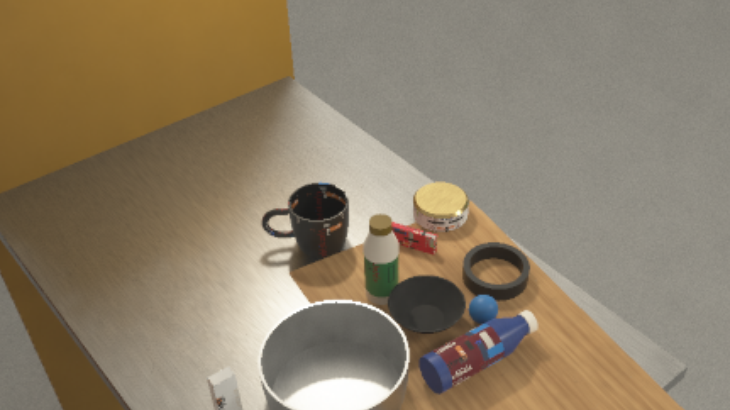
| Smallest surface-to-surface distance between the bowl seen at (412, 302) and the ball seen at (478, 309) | 1.0 centimeters |
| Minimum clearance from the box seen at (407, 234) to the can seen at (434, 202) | 3.4 centimeters |
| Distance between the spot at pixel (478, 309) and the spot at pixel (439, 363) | 11.9 centimeters |
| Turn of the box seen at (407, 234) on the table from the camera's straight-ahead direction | 63 deg |
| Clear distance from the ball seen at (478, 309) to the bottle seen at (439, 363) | 1.1 centimeters |
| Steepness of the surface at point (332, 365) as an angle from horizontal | 0 deg |
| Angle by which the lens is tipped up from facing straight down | 50 deg |
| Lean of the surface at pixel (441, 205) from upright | 89 deg |
